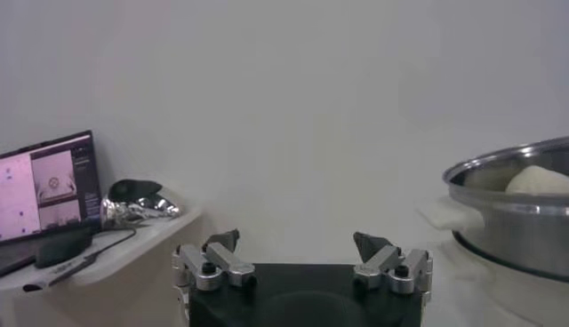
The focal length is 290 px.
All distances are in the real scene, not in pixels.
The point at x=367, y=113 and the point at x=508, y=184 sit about 0.314 m from each other.
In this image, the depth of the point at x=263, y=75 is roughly 0.686 m.
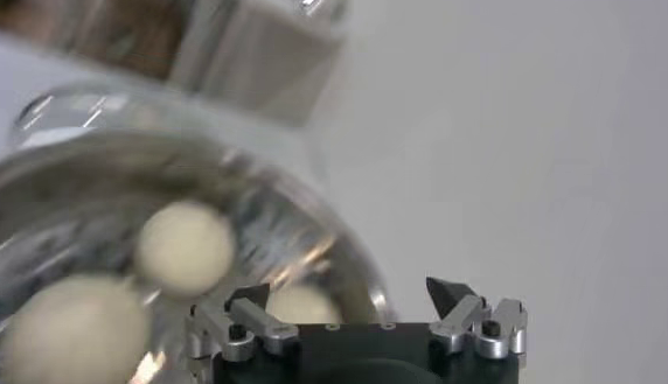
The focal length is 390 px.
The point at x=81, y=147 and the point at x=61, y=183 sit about 0.033 m from each other.
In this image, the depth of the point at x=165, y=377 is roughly 0.257 m.
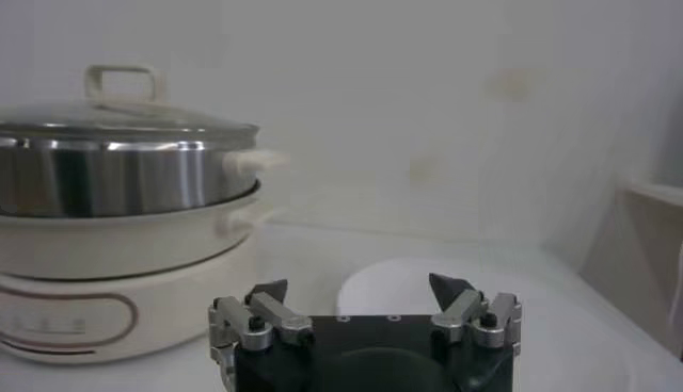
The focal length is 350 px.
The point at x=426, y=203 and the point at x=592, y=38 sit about 0.419 m from each other.
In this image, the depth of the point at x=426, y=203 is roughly 0.728 m.
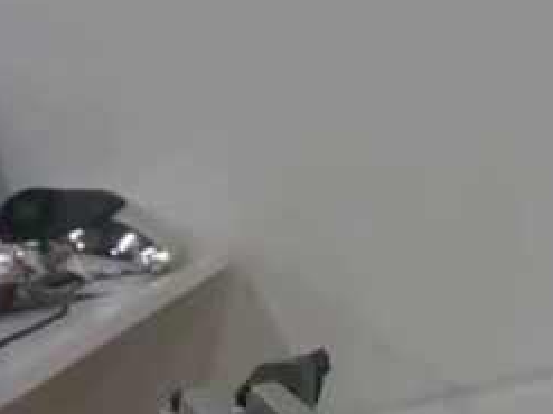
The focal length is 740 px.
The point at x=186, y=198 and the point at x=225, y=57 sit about 0.151 m from each other.
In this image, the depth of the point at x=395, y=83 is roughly 0.707 m.
